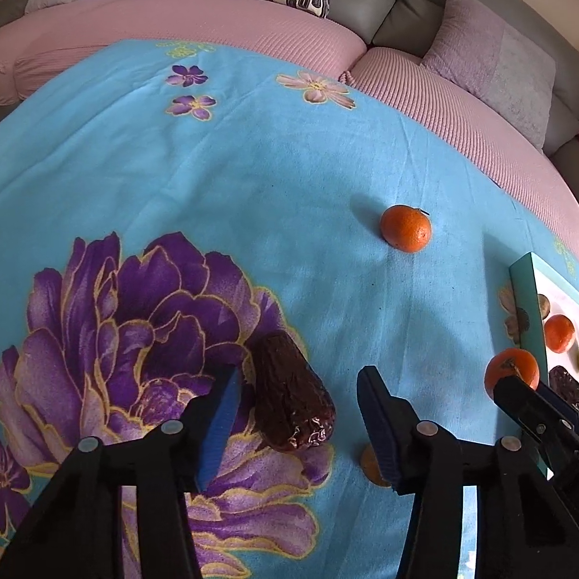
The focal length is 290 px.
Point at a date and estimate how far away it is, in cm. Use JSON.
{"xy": [291, 397], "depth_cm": 11.1}
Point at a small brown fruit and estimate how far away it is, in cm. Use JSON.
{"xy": [368, 464], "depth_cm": 12.2}
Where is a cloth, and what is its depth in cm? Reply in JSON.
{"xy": [243, 171], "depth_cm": 18.1}
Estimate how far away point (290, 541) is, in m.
0.102
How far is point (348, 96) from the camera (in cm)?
26.8
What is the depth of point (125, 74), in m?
0.190
